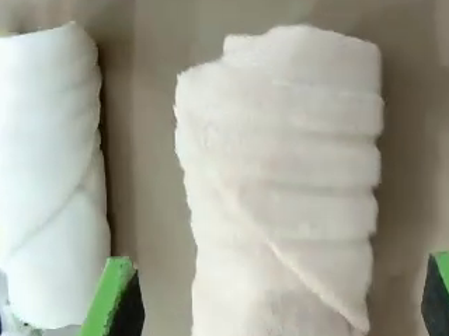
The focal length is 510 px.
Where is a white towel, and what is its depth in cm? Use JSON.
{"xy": [278, 118], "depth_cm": 16.6}
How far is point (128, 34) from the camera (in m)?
0.31
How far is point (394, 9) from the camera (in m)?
0.20
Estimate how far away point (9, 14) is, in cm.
44.0
